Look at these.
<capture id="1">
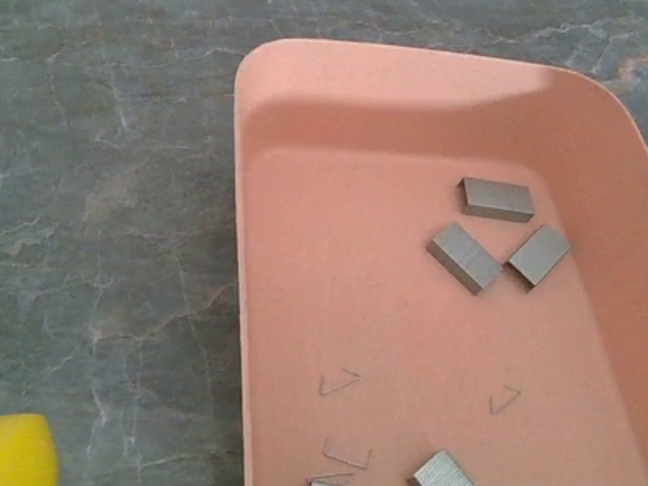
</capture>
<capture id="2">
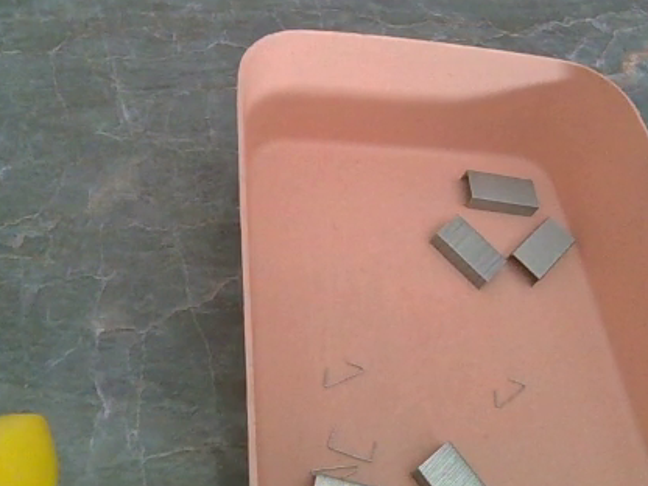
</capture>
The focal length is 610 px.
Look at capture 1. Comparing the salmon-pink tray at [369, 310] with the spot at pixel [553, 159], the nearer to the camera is the salmon-pink tray at [369, 310].
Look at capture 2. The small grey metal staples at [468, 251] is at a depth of 19.8 centimetres.
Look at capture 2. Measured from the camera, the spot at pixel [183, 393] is 16.4 centimetres away.
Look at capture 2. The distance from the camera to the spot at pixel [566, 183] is 22.3 centimetres.
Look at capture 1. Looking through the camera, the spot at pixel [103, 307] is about 17.3 centimetres away.
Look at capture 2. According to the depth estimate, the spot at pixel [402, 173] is 21.6 centimetres from the camera.
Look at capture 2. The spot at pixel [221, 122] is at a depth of 21.2 centimetres.
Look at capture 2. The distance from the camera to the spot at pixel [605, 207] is 20.4 centimetres.
